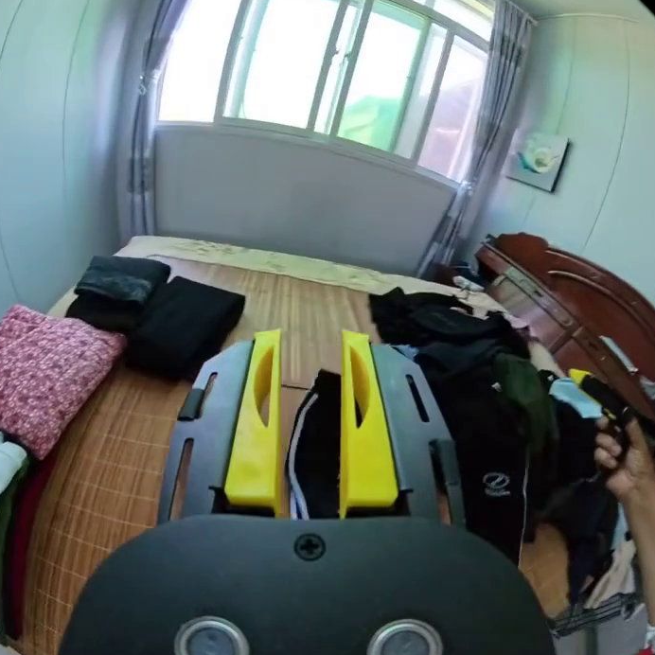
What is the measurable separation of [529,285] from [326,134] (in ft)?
6.119

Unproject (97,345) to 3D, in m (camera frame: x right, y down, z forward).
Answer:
(-0.619, 0.040, 0.556)

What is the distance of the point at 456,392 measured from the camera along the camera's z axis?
84.0cm

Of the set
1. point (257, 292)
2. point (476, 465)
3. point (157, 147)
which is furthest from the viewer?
point (157, 147)

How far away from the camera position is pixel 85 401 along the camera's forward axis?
1.683ft

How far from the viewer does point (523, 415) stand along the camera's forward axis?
615mm

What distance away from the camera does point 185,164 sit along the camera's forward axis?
173.0 centimetres

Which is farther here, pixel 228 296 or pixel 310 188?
pixel 310 188

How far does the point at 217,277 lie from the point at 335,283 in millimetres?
589

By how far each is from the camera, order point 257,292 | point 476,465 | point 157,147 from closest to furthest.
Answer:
point 476,465 → point 257,292 → point 157,147

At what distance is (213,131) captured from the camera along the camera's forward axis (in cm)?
164.1

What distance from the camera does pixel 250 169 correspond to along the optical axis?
1.862m

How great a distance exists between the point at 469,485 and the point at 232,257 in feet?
4.662

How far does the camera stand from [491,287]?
5.911ft

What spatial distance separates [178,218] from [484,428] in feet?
8.140

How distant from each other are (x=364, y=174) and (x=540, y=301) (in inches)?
63.47

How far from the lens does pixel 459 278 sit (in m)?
1.886

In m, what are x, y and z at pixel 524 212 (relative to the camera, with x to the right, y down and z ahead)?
(1.611, -0.944, 1.736)

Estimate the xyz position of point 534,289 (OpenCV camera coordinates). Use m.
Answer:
(1.385, -0.270, 1.483)

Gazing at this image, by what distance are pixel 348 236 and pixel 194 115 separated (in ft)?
5.498

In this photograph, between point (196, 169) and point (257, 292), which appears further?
point (196, 169)

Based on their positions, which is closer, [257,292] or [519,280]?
[257,292]

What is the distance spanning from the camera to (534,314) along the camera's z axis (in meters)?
1.429
